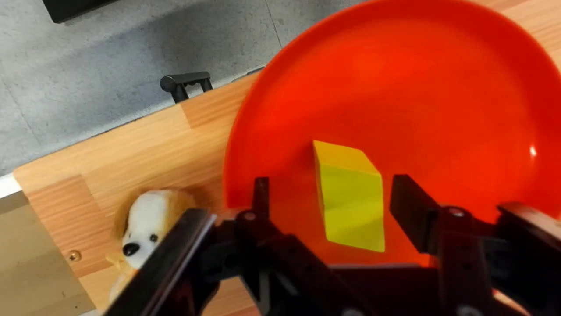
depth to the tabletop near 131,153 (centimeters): 18.6
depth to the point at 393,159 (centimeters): 18.5
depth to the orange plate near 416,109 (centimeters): 17.6
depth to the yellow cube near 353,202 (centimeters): 14.2
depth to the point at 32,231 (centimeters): 28.8
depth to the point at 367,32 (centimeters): 16.4
